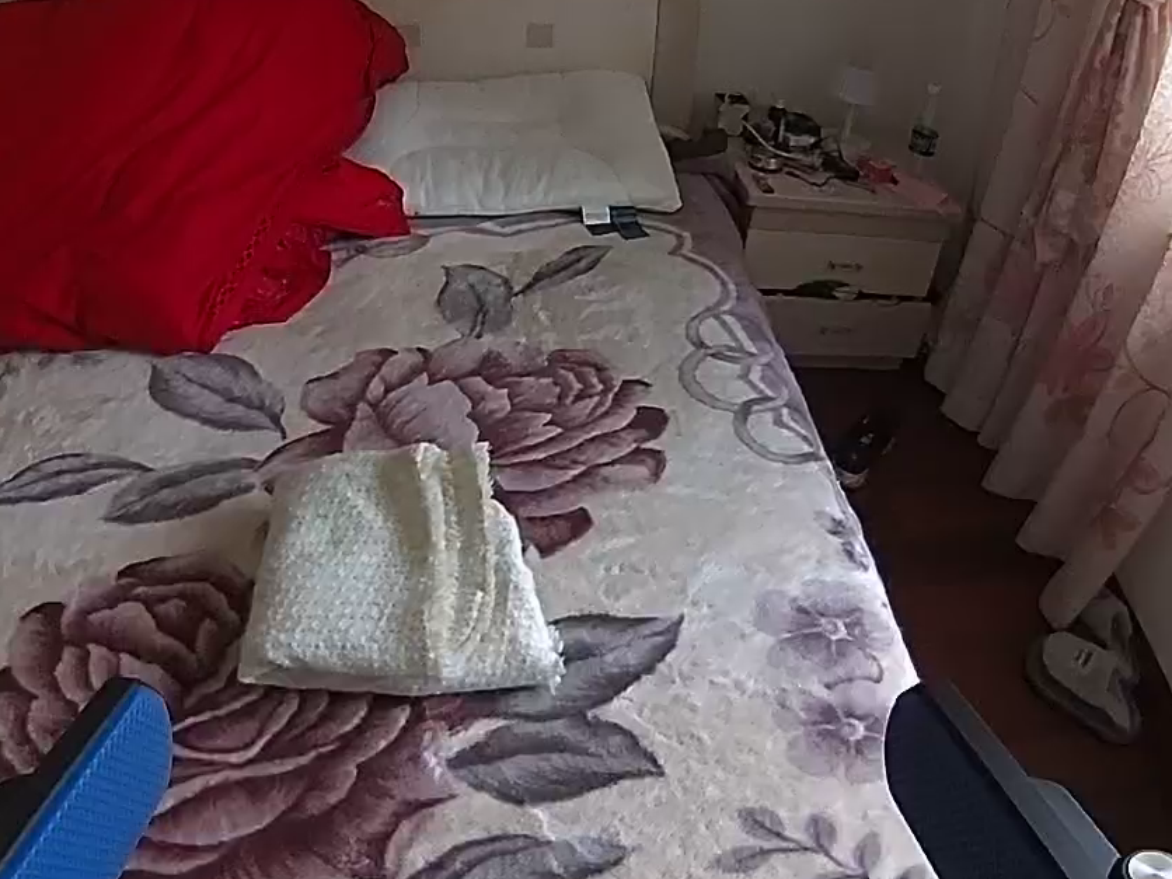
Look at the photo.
If the arm's fingers were set just wide enough for the white garment at (396,585), would they be too wide for the red garment at (124,160)?
Answer: no
Is the horizontal gap from the white garment at (396,585) to the right edge bigger than half the image width?
Answer: yes
With the white garment at (396,585) in the right hand and the red garment at (124,160) in the left, each pinched across its width, which hand has the larger gap between its fingers, right arm or left arm?
Answer: left arm
Suppose the picture is shown in a mirror. Does the red garment at (124,160) then appear on the right?
Answer: yes
